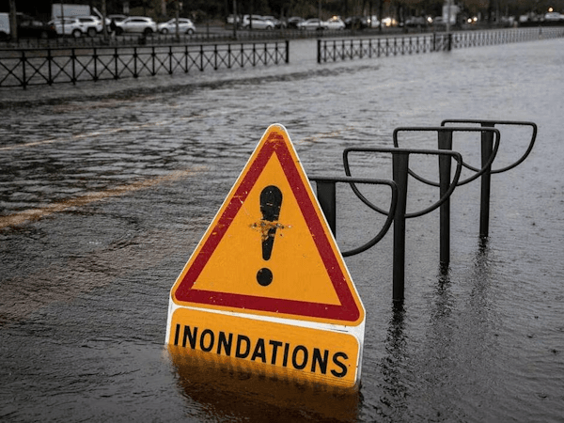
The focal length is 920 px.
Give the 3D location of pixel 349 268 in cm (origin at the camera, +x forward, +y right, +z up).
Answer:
(595, 44, -37)

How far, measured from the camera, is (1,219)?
7506 millimetres

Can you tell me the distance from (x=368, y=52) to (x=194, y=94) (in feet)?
86.9

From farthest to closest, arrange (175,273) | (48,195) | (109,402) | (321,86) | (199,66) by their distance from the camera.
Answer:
(199,66) > (321,86) > (48,195) > (175,273) > (109,402)

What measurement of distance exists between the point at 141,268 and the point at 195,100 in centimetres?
1467

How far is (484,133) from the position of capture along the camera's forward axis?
20.9 ft

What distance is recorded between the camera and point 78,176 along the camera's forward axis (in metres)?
9.79

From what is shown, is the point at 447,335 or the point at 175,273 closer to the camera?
the point at 447,335

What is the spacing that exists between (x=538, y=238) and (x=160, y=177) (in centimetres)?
433

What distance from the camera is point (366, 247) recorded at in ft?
14.3

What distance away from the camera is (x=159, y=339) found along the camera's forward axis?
4.53 meters

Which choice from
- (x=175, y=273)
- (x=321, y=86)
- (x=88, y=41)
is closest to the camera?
(x=175, y=273)

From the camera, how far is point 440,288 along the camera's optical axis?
5.47m

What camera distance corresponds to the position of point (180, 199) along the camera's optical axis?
840 cm

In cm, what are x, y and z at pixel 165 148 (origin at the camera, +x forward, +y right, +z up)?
(1224, -155, 85)

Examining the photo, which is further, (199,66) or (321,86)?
(199,66)

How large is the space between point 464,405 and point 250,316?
99cm

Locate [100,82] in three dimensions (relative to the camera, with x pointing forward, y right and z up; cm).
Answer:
(2620, -521, 370)

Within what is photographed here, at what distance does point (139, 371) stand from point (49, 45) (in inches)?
1689

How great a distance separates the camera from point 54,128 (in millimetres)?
14715

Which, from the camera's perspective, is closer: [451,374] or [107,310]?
[451,374]

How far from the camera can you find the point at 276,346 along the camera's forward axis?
399cm

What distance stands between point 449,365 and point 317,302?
0.74m
